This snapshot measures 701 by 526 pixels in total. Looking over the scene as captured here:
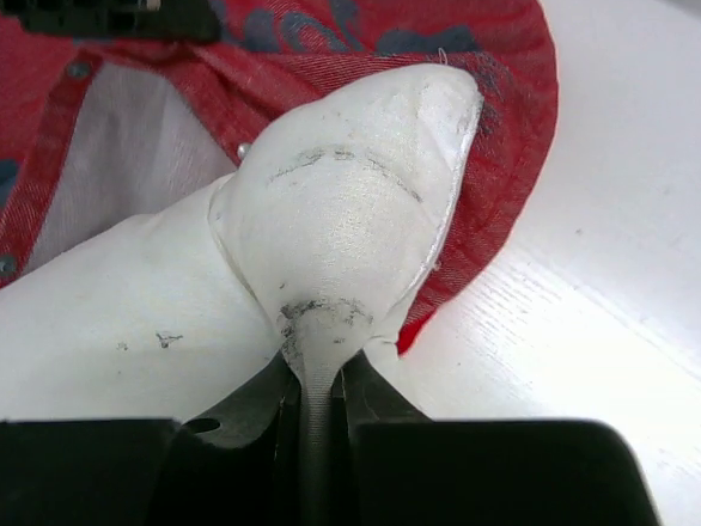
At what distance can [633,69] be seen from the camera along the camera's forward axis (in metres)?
0.30

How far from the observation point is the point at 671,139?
0.29 m

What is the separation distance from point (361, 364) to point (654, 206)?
0.838 feet

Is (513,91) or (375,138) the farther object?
(513,91)

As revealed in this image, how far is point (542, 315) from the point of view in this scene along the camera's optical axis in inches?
10.87

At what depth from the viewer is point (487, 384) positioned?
0.27 metres

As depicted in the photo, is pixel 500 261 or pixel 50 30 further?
pixel 500 261

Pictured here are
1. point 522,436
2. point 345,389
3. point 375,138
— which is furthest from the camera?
point 375,138

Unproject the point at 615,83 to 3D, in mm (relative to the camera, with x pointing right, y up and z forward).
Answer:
(168, 114, 303)

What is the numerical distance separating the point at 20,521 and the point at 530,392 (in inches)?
10.77

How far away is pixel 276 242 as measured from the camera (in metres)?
0.12

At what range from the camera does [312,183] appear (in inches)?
5.11

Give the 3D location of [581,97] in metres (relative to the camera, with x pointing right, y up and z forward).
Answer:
(0.147, 0.106, 0.304)

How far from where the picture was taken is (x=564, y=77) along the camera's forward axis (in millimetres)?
309

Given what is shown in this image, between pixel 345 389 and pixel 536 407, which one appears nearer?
pixel 345 389

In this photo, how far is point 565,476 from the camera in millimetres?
31

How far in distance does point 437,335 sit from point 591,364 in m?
0.09

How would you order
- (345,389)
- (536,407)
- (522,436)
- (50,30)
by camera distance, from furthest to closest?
(536,407), (50,30), (345,389), (522,436)

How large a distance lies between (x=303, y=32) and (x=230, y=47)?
4.4 cm

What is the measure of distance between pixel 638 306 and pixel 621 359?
32 mm

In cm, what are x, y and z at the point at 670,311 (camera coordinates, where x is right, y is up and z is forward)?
(18.1, -2.7, 26.7)

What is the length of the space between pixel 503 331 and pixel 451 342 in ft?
0.10

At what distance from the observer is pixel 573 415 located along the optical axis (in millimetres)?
261
